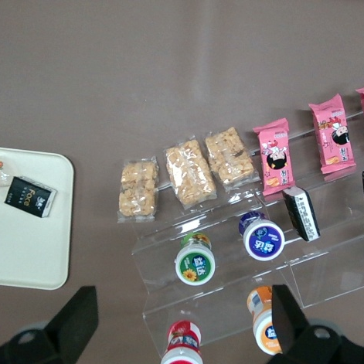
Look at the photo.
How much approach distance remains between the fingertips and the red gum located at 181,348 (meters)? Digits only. 0.198
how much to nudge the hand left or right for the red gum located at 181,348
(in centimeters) left 2.3
